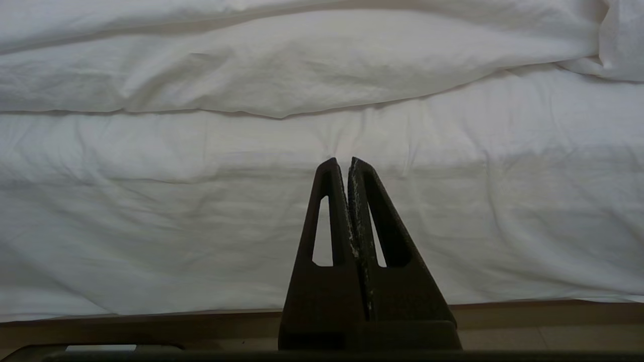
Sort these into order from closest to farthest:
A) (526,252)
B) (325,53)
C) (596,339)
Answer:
(325,53) < (526,252) < (596,339)

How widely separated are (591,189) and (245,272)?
385 millimetres

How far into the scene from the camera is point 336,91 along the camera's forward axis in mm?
295

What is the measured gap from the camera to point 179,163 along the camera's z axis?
12.27 inches

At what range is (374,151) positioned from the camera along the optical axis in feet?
1.011

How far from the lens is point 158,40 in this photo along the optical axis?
28.2 centimetres

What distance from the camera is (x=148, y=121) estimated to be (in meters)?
0.318

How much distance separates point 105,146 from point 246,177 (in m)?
0.140

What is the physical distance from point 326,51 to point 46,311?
0.490 meters

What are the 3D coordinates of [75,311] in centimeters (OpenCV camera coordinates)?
(-32.6, 17.1, 42.4)

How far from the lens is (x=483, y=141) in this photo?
31.1 cm

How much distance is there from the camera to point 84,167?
0.313m

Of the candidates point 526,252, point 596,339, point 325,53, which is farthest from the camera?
point 596,339

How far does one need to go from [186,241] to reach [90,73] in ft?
0.624

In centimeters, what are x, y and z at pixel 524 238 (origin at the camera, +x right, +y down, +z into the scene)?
(22.0, 6.0, 35.0)

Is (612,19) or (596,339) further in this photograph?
(596,339)

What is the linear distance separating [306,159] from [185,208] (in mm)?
137

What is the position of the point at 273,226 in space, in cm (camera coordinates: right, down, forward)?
(-5.2, 4.7, 34.6)

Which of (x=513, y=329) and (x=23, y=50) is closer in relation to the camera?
(x=23, y=50)

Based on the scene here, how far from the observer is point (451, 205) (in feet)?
1.087

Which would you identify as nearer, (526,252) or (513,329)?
(526,252)

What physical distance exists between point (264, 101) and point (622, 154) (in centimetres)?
34.4

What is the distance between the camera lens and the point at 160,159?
31.2cm
